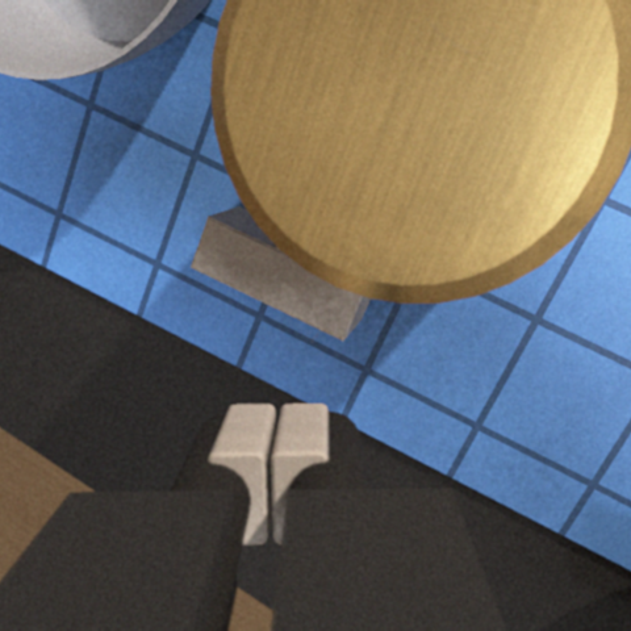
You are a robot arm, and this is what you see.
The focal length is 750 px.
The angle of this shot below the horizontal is 69°.
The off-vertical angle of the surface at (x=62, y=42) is 19°.
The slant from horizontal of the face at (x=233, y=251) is 0°.
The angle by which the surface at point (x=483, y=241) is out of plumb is 90°.
